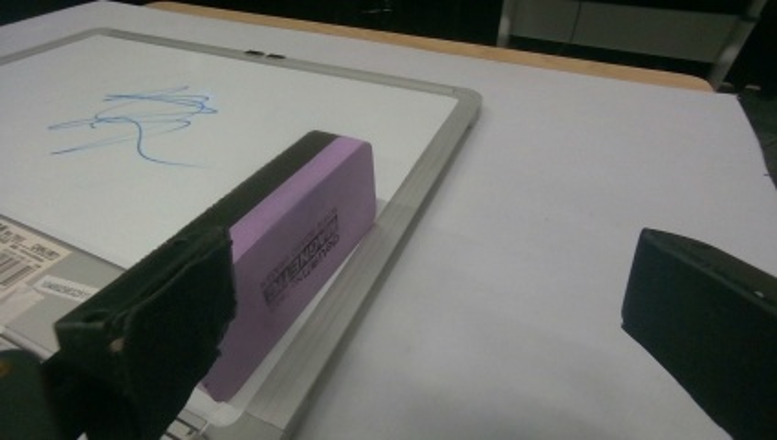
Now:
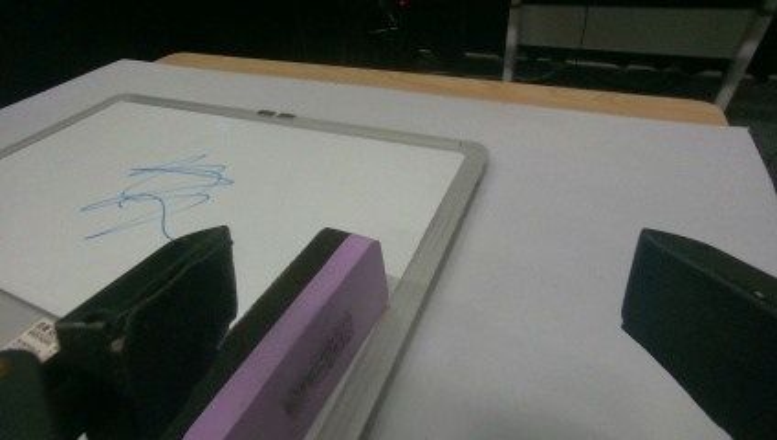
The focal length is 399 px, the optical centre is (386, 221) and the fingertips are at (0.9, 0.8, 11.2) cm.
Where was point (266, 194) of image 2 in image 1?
[251, 123]
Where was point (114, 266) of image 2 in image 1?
[82, 179]
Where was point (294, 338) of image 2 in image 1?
[277, 217]
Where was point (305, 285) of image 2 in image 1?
[291, 174]
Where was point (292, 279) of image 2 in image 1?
[277, 169]
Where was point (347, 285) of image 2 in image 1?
[336, 177]
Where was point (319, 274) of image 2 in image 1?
[307, 165]
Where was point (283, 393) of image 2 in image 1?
[262, 274]
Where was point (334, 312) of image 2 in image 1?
[321, 204]
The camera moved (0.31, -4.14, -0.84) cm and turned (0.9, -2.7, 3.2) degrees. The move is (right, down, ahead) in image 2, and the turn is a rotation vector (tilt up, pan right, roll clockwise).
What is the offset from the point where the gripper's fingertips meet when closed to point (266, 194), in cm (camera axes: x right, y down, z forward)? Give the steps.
Same point in image 1: (251, 123)
Lens distortion: small
With the camera's turn undone = (251, 123) rotated by (-0.9, 2.7, -3.2) degrees = (267, 138)
Parallax in y = 138 - 194 = -56 px
Pixels from centre = 138 - 221 = -83 px
Depth = (focal length · move down - pixels from centre · move ahead) / parallax = (399 · (-4.14) - (-83) · (-0.84)) / (-56) = (-1651.86 - 69.72) / (-56) = -1721.58 / (-56) = 30.7 cm
Right of the camera = (x - centre x) · depth / focal length = (266 - 386) · 30.7 / 399 = -9.2 cm
Down from the camera = (y - centre y) · depth / focal length = (194 - 221) · 30.7 / 399 = -2.1 cm
From the fingertips = (right, down, depth) - fingertips = (-9.2, -2.1, 30.7) - (0.9, 0.8, 11.2) = (-10.1, -2.9, 19.5) cm
Would the fingertips close on that exact spot? no
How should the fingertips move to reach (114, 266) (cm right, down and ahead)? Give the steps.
Same point in image 1: (82, 179)
Lens distortion: small
With the camera's turn undone = (82, 179) rotated by (-0.9, 2.7, -3.2) degrees = (109, 203)
Parallax in y = 203 - 266 = -63 px
Pixels from centre = 203 - 221 = -18 px
Depth = (focal length · move down - pixels from centre · move ahead) / parallax = (399 · (-4.14) - (-18) · (-0.84)) / (-63) = (-1651.86 - 15.12) / (-63) = -1666.98 / (-63) = 26.5 cm
Right of the camera ≈ -18.3 cm
Down from the camera ≈ 3.1 cm
From the fingertips = (right, down, depth) - fingertips = (-18.3, 3.1, 26.5) - (0.9, 0.8, 11.2) = (-19.2, 2.3, 15.3) cm
Would the fingertips close on that exact spot? no
